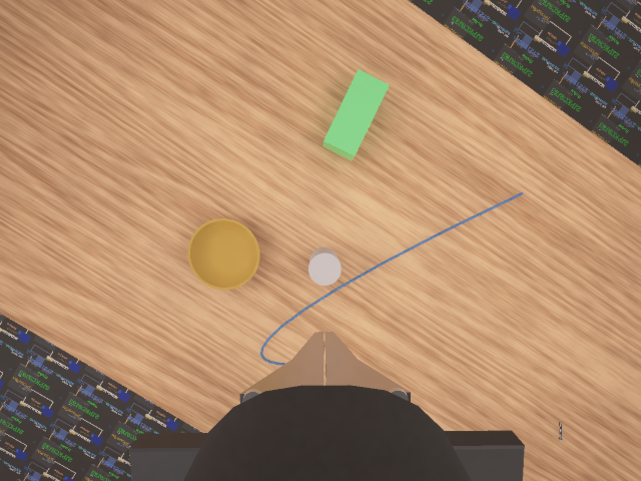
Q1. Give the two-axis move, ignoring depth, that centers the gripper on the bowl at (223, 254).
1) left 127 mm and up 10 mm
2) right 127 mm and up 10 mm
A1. 1

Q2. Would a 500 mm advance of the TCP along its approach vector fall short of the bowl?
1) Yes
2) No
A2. 2

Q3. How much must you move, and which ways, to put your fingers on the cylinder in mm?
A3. right 2 mm, up 2 mm and forward 190 mm

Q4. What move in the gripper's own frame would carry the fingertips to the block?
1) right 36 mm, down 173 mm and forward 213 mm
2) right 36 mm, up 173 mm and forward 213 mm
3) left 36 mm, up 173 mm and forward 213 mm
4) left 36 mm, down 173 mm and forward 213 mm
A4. 2

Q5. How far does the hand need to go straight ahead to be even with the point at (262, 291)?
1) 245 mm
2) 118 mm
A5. 1

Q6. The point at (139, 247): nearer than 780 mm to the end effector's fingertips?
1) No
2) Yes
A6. 2

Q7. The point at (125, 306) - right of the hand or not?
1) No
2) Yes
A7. 1

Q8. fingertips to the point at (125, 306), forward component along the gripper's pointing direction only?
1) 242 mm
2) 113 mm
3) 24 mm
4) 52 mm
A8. 1

